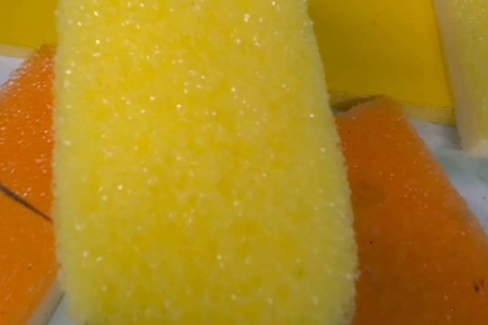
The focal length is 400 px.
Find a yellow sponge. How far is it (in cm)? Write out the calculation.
Pixel: (205, 239)
Endpoints: (55, 201), (343, 167)
Size in pixels = sqrt((343 - 55)^2 + (201 - 167)^2) = 290 px
Physical size: about 6.7 cm
Distance from the camera = focal length * physical size / size in pixels = 400 * 6.7 / 290 = 9.2 cm
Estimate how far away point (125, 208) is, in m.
0.090
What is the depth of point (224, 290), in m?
0.083
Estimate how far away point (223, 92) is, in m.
0.098
